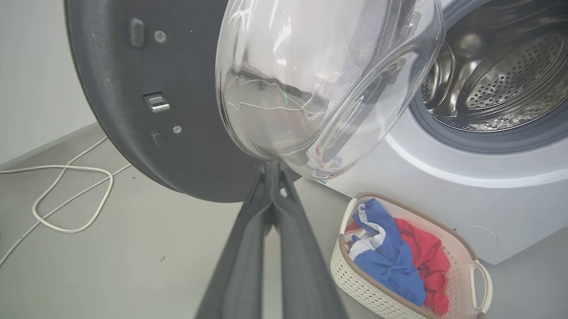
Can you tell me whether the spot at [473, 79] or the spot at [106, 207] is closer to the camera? the spot at [106, 207]
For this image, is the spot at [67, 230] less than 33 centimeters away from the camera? no
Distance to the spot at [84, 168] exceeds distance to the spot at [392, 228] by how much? 13 centimeters
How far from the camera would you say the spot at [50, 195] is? 61 centimeters
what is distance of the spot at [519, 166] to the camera 45 centimeters
